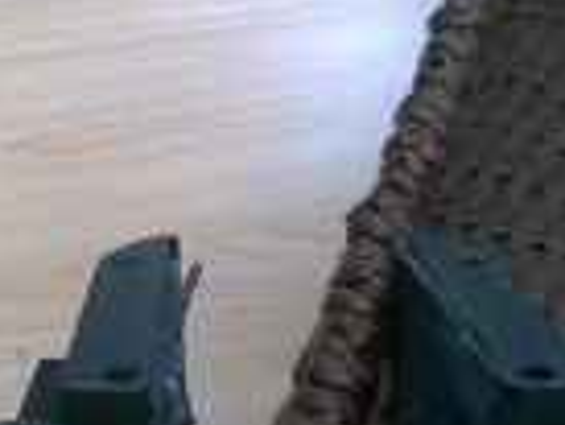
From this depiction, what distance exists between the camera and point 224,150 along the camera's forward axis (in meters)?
0.302

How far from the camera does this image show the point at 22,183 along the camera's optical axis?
0.912 feet

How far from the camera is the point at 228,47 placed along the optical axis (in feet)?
1.126

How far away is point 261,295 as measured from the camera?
26.2 cm

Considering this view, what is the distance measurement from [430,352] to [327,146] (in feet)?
0.732

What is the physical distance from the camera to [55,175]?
28.3cm

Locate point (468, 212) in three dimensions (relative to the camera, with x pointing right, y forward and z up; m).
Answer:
(0.053, 0.268, 0.000)

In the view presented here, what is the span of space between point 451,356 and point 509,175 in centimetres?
20.4

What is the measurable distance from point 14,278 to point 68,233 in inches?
0.91

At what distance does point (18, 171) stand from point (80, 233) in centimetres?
3.4

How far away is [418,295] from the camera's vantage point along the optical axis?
9.7cm

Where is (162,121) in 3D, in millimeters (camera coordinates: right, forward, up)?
(-42, 309, 31)

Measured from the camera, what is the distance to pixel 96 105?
0.309 m

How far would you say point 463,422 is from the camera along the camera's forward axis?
83mm

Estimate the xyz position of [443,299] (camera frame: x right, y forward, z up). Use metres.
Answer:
(0.016, 0.091, -0.009)

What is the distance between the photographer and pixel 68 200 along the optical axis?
27.6cm
